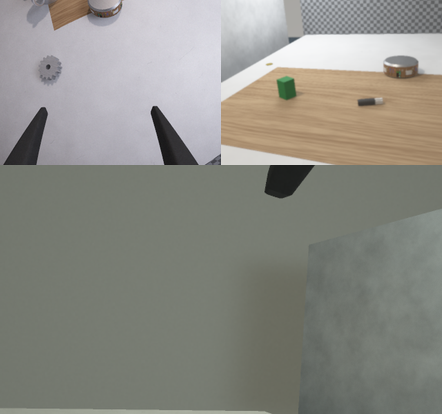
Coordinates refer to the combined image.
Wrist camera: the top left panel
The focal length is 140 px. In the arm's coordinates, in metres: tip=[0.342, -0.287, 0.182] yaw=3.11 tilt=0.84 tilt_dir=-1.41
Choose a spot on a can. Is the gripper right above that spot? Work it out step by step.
Can: pixel (104, 2)
Spot straight below the gripper: (115, 104)
Error right in the picture ≈ -0.013 m
Error up in the picture ≈ 0.234 m
Picture right, in the arm's axes = (cos(yaw), sin(yaw)) = (cos(3.11), sin(3.11)) = (-1.000, 0.032)
Picture up, in the arm's axes = (-sin(yaw), cos(yaw)) = (-0.032, -1.000)
Move = error right × picture right + error up × picture up = -0.013 × (-1.000, 0.032) + 0.234 × (-0.032, -1.000) = (0.006, -0.234) m
Goal = tip + move = (0.342, -0.287) + (0.006, -0.234) = (0.348, -0.521) m
Length of the move = √(0.006² + (-0.234)²) = 0.234 m
Lined up (within 0.02 m)? 0.234 ≥ 0.02, so no
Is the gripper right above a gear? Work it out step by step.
Gear: pixel (53, 69)
Spot straight below the gripper: (115, 104)
Error right in the picture ≈ -0.141 m
Error up in the picture ≈ 0.081 m
Picture right, in the arm's axes = (cos(yaw), sin(yaw)) = (cos(3.11), sin(3.11)) = (-1.000, 0.032)
Picture up, in the arm's axes = (-sin(yaw), cos(yaw)) = (-0.032, -1.000)
Move = error right × picture right + error up × picture up = -0.141 × (-1.000, 0.032) + 0.081 × (-0.032, -1.000) = (0.138, -0.086) m
Goal = tip + move = (0.342, -0.287) + (0.138, -0.086) = (0.480, -0.373) m
Length of the move = √(0.138² + (-0.086)²) = 0.163 m
Lined up (within 0.02 m)? 0.163 ≥ 0.02, so no
